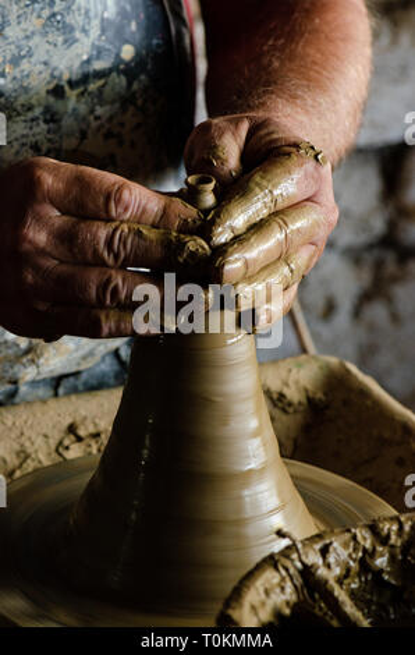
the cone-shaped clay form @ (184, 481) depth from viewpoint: 105 cm
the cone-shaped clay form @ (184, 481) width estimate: 24 cm
